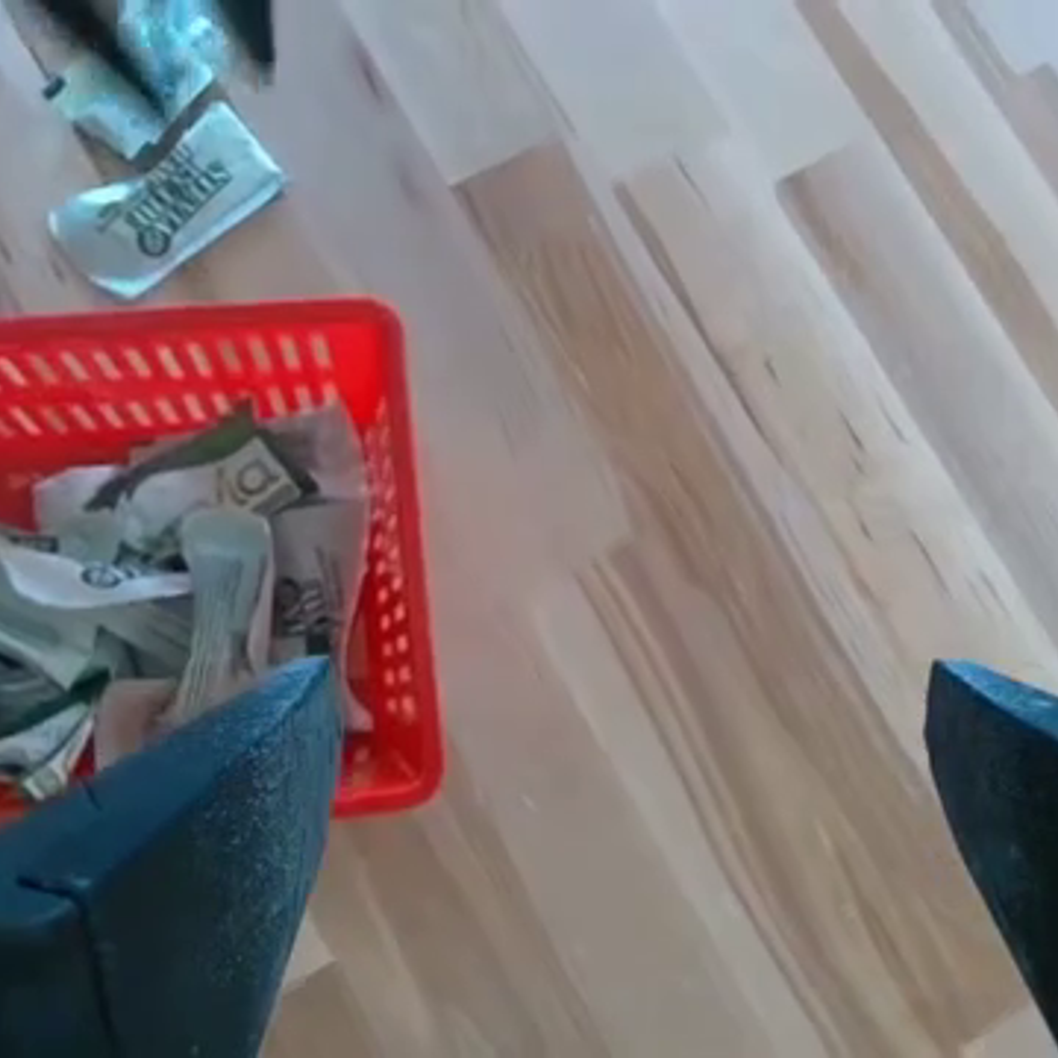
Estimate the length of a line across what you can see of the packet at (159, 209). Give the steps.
True size ≈ 6.1 cm
Edges: (77, 266), (257, 144)
Size in the image = √((257 − 77)² + (266 − 144)²) = 217 px
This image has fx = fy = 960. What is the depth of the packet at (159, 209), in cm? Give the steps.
Distance from the camera = focal length × true size ÷ size in the image = 960 × 6.1 ÷ 217 = 27.0 cm
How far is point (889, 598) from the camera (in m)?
0.281
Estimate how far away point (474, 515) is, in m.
0.269
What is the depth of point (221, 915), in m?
0.077
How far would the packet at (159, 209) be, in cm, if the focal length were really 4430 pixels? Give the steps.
Distance from the camera = focal length × true size ÷ size in the image = 4430 × 6.1 ÷ 217 = 124.5 cm
